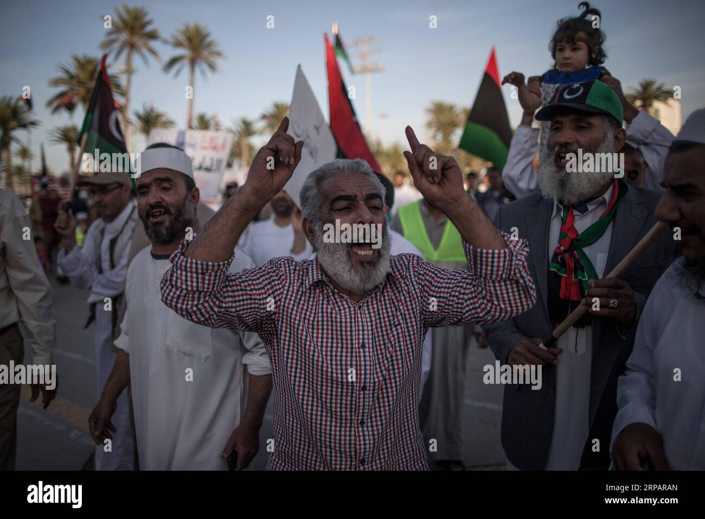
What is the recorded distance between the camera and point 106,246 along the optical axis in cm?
428

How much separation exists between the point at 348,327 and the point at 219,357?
39.4 inches

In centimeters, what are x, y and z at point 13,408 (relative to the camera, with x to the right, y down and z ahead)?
(-191, 84, 298)

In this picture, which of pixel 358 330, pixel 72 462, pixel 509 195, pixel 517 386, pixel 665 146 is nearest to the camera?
pixel 358 330

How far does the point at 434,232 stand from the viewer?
4953 mm

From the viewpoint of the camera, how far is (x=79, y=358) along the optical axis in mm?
7273

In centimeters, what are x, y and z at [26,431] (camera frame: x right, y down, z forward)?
(-303, 160, 492)

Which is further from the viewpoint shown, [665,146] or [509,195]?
[509,195]

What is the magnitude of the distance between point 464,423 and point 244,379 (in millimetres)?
3050

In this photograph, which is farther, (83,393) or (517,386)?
(83,393)

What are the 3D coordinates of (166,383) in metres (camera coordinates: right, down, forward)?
(-0.92, 0.61, 2.61)

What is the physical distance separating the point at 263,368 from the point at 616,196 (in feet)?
6.17

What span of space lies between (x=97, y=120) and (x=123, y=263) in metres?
1.50

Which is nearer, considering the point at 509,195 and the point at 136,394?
the point at 136,394

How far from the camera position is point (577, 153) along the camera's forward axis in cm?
250

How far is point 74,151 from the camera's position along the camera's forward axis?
28781 mm

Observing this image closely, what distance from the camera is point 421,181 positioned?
190cm

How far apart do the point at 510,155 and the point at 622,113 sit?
94 cm

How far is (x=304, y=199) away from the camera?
7.20 ft

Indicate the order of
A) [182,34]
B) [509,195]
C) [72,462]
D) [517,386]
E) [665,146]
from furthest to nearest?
[182,34] > [509,195] > [72,462] > [665,146] > [517,386]

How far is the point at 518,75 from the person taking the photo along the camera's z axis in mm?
3324

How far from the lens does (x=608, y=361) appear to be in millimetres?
2369

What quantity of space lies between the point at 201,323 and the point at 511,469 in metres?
1.79
